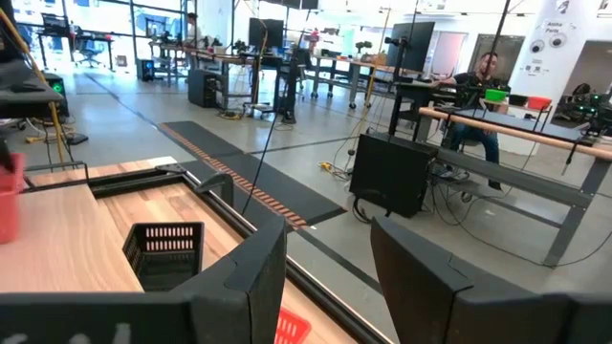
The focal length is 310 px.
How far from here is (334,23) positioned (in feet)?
16.469

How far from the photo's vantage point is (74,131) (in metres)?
3.323

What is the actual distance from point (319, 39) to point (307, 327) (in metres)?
5.229

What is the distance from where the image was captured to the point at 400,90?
10.062 feet

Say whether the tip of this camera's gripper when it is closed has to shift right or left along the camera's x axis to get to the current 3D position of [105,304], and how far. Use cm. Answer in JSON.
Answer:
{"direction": "left", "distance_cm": 3.3}

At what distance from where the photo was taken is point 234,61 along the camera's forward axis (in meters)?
4.776

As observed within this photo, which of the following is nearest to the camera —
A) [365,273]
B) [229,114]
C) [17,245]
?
[17,245]

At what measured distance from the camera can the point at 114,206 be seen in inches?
25.22

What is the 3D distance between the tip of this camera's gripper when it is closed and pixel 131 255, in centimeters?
48.2

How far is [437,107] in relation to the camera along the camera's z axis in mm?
2656

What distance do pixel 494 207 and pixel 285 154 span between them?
7.149 ft

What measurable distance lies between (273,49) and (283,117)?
1023mm

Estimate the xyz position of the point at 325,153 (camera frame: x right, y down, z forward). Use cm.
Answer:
(26.8, -24.8, 373.1)

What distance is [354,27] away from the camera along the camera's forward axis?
4932mm

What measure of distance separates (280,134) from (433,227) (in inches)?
95.36

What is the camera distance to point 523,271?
205.6cm

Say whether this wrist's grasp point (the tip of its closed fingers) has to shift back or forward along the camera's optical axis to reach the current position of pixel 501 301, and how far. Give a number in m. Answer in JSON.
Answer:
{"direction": "back", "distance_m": 0.062}

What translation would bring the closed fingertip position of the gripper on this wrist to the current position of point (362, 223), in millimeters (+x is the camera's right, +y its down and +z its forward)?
(443, 355, 2252)

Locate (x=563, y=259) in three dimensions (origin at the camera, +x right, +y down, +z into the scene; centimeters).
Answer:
(191.7, 62.9, 225.6)

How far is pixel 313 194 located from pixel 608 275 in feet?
7.174

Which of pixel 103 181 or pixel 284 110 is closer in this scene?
pixel 103 181

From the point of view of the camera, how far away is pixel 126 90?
17.255ft

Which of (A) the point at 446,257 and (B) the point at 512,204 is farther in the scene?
(B) the point at 512,204

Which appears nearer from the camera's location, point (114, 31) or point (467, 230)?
point (467, 230)

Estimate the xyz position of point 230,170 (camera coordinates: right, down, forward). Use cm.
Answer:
(-68.2, -3.2, 292.9)

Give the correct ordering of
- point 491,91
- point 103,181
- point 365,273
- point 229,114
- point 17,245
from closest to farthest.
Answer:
point 17,245 < point 103,181 < point 365,273 < point 491,91 < point 229,114

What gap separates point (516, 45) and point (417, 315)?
17.908ft
